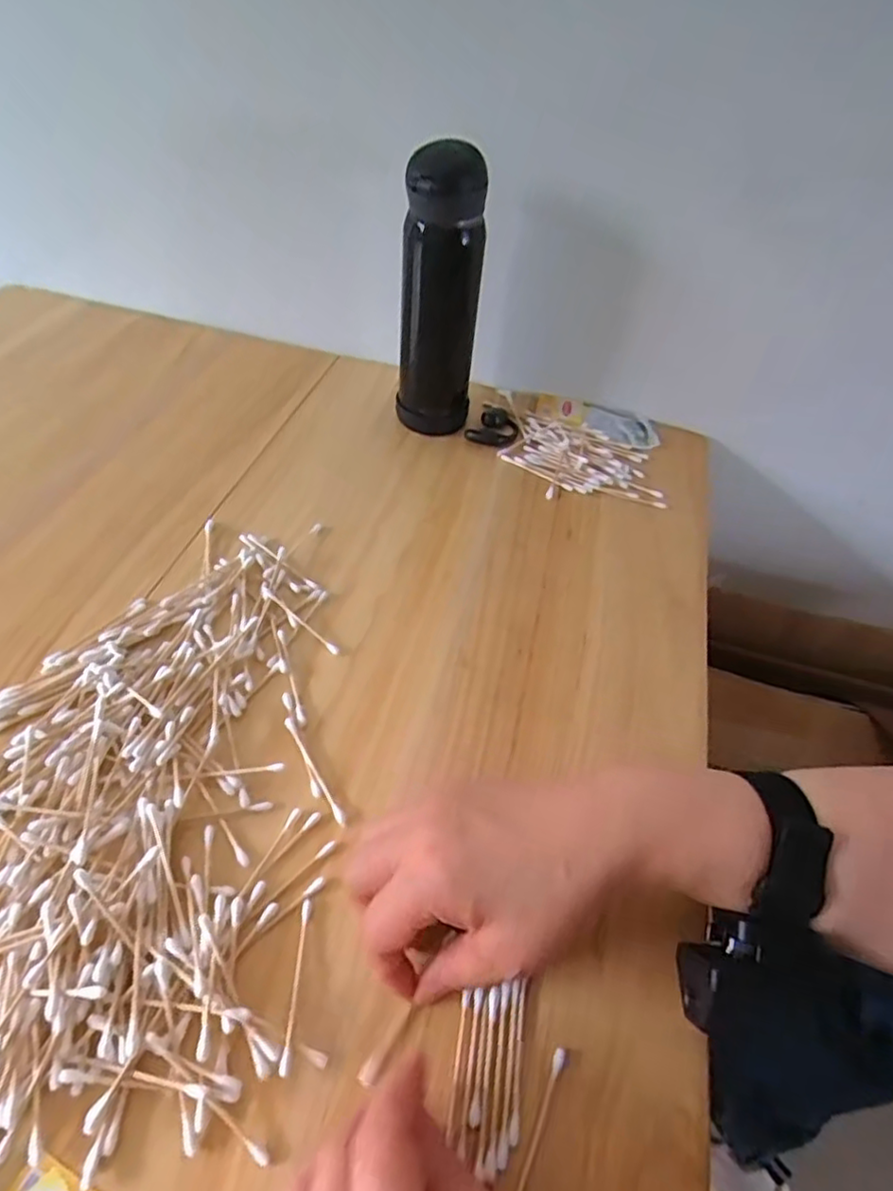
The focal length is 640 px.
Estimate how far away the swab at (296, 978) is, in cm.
29.6
